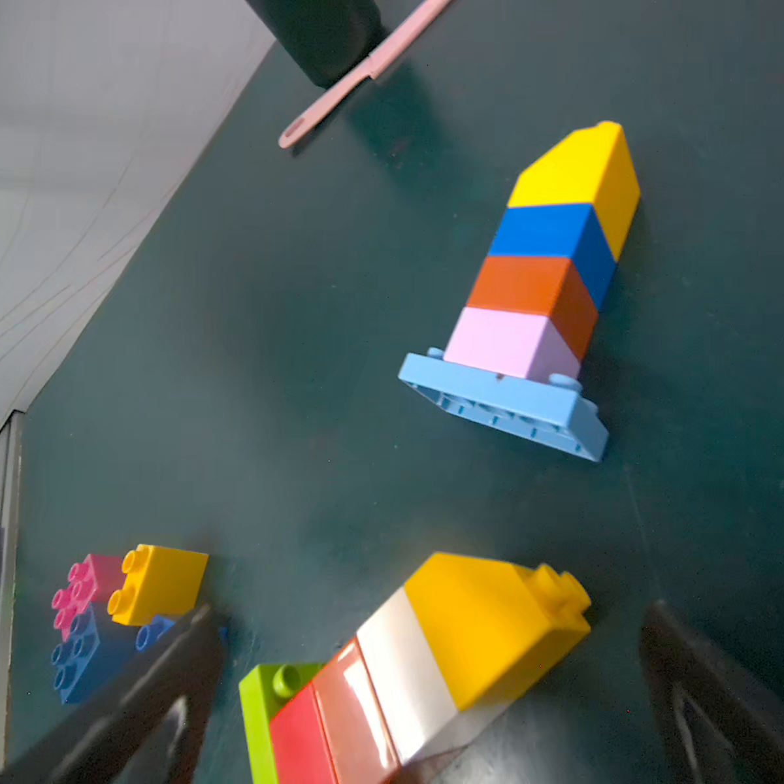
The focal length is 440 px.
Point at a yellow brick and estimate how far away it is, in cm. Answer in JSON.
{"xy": [500, 613], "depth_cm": 10.2}
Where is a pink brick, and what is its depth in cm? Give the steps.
Position in the image: (513, 344)
Edges: (454, 330), (574, 355)
Span in the image = sqrt((574 - 454)^2 + (355 - 330)^2) = 123 px
Physical span: about 4.0 cm
Depth = focal length * physical span / span in the image = 440 * 4.0 / 123 = 14.3 cm
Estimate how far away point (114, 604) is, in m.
0.207
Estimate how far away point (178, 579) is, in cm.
21.9
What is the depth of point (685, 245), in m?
0.149
